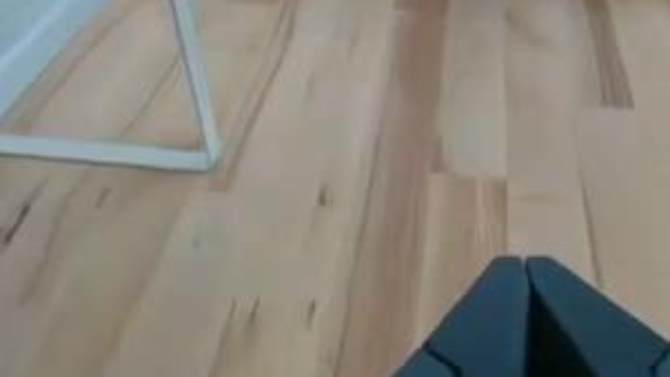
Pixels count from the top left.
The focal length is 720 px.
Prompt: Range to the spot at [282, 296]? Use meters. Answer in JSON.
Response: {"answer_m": 0.369}

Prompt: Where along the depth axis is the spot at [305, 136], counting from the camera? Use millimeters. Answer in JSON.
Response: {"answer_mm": 464}

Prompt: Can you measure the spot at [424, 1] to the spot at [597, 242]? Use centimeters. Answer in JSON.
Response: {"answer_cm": 29.1}

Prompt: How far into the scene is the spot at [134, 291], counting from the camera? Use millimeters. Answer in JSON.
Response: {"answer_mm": 378}

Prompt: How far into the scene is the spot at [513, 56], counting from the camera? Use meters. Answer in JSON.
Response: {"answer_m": 0.526}

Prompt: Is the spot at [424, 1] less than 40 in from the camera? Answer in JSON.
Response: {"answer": true}

